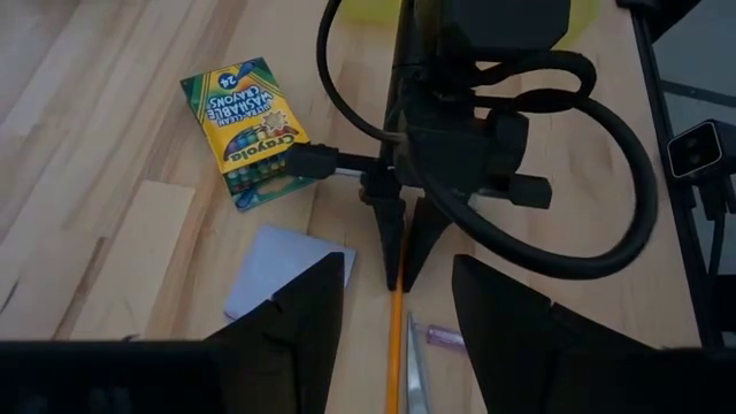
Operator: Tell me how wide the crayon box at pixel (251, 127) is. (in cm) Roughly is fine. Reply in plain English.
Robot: A gripper closing on the crayon box at pixel (251, 127) needs an opening of about 7 centimetres.
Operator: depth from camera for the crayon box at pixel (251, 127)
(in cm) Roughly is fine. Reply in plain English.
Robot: From the viewpoint of this photo, the crayon box at pixel (251, 127) is 30 centimetres away.
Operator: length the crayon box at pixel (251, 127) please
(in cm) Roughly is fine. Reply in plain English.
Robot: Tip to tip, the crayon box at pixel (251, 127) measures about 12 centimetres.
